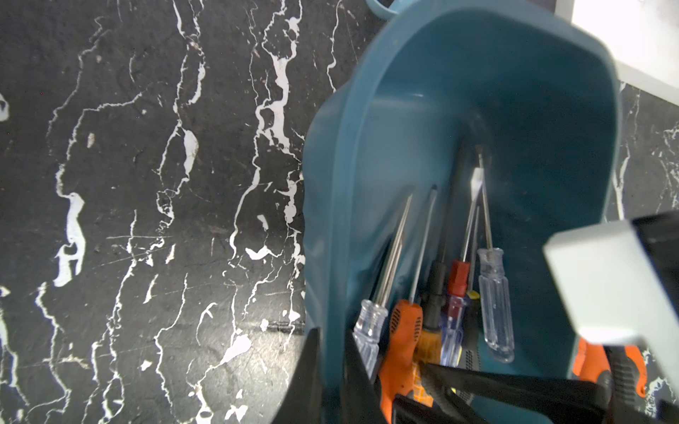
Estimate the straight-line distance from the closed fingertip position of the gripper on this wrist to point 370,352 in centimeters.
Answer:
6.7

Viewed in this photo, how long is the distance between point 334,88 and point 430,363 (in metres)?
0.186

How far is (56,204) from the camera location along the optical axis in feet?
0.455

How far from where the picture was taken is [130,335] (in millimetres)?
148

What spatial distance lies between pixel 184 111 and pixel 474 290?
0.232 metres

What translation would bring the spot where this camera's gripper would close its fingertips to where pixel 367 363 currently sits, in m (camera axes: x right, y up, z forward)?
(0.021, -0.038, 0.049)

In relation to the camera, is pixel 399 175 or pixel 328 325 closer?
pixel 328 325

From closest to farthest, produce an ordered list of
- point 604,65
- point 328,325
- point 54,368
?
1. point 328,325
2. point 604,65
3. point 54,368

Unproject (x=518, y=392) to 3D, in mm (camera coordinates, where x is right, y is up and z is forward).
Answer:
(90, -84, 115)

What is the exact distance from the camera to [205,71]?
15.6 cm

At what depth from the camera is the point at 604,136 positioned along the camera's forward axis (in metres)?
0.122

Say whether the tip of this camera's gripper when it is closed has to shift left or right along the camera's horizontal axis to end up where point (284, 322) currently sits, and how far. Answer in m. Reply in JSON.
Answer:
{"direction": "left", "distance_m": 0.035}

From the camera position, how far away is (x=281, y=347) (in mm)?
170

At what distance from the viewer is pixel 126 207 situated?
147 mm

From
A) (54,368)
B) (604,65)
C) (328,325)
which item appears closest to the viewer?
(328,325)

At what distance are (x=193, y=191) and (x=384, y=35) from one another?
142 mm

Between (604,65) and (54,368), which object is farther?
(54,368)

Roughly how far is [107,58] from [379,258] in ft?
0.686

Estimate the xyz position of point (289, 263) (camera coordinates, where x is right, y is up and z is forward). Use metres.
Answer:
(-0.031, -0.037, 0.170)

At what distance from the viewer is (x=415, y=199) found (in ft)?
0.581

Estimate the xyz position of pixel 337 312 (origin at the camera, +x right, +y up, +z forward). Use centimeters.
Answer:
(0.1, -2.9, 7.0)

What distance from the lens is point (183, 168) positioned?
6.05 inches

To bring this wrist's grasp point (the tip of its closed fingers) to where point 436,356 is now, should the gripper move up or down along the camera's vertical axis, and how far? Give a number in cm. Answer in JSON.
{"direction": "down", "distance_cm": 4.2}

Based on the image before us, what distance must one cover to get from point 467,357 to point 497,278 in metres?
0.057

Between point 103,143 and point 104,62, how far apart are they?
4.6cm

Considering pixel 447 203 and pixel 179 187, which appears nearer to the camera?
pixel 179 187

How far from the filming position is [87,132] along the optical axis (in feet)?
0.464
